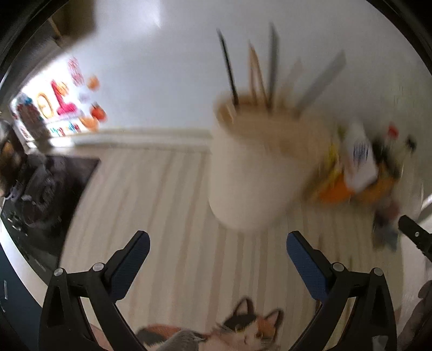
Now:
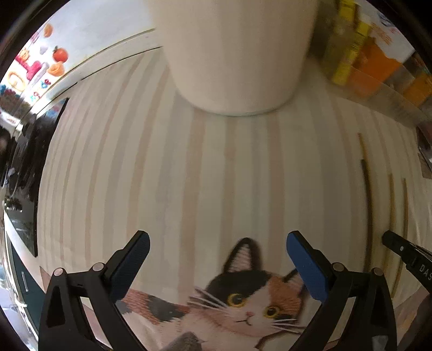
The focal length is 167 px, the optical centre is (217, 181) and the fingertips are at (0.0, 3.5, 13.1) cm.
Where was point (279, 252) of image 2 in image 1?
[262, 305]
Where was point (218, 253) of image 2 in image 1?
[231, 304]
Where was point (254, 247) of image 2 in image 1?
[250, 301]
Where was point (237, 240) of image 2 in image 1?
[241, 298]
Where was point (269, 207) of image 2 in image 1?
[258, 283]
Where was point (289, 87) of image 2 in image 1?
[277, 213]
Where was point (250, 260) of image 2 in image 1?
[247, 308]
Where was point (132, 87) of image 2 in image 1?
[171, 187]
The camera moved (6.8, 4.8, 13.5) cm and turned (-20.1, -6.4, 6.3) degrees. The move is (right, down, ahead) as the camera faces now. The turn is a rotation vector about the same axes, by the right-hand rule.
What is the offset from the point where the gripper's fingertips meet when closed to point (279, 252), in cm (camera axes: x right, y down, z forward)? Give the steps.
Same point in image 1: (262, 305)
Lens distortion: too large to triangulate
Depth ≈ 13.5 cm
Right of the camera ≈ 5.7 cm
Down from the camera ≈ 6.5 cm
Offset = (right, down, depth) - fingertips = (5.7, 6.5, 13.5) - (0.0, 3.5, 13.1) = (5.7, 3.0, 0.4) cm
Between the fingers? no
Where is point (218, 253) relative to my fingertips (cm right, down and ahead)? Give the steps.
Same point in image 1: (231, 304)
Lens distortion: too large to triangulate
Depth ≈ 14.2 cm
Right of the camera ≈ 0.1 cm
Down from the camera ≈ 6.6 cm
Offset = (right, down, depth) - fingertips = (0.1, 6.6, 14.2) - (0.0, 3.5, 13.1) = (0.1, 3.1, 1.1) cm
Between the fingers? no
